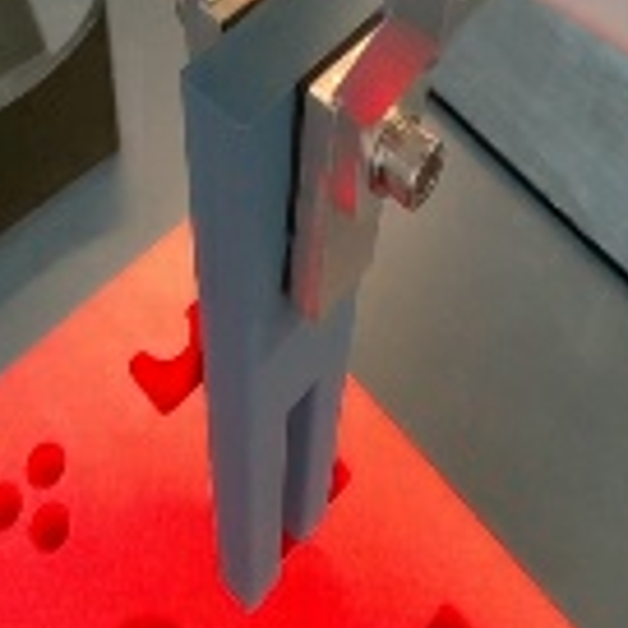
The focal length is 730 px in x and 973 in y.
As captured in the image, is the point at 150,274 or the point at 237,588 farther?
the point at 150,274

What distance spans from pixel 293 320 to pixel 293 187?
31mm

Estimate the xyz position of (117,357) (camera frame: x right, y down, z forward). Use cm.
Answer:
(-8.1, 1.4, 29.2)

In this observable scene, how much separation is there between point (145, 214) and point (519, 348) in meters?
0.206

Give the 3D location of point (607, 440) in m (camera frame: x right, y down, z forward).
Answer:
(0.142, 0.047, 0.363)

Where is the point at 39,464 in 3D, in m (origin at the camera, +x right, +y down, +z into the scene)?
(-0.107, 0.044, 0.271)

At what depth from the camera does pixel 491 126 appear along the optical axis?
0.447 metres

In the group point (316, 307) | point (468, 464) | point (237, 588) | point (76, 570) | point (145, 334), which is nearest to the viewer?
point (316, 307)

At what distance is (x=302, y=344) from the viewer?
0.545ft

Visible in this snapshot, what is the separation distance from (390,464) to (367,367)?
0.086 m

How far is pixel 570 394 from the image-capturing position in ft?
1.227

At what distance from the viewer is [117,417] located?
27.9 centimetres

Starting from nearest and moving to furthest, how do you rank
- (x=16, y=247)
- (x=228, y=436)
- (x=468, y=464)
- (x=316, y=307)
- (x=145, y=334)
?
(x=316, y=307) < (x=228, y=436) < (x=145, y=334) < (x=468, y=464) < (x=16, y=247)

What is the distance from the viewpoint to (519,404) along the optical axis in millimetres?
368

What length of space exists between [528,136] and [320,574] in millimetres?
260

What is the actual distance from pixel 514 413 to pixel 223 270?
0.258 m

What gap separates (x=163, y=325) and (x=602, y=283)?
0.246 metres

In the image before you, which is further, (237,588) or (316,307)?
(237,588)

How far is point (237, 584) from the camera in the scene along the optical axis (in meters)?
0.217

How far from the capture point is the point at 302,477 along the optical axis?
0.713 ft

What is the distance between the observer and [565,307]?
15.75 inches

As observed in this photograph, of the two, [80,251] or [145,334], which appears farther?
[80,251]

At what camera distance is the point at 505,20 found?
0.446 metres
